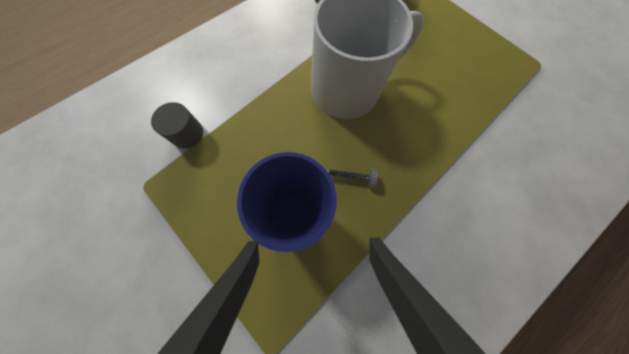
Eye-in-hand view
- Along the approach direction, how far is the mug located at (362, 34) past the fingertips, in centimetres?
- 16.1 centimetres forward.
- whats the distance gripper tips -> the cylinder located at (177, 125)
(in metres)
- Close to 0.193 metres.
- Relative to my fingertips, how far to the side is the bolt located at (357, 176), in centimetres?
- Around 4.8 centimetres to the right.
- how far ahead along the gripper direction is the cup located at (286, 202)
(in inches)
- Around 4.5 inches to go.
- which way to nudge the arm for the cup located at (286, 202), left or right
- Left!
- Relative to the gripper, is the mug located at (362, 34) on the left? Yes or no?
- no
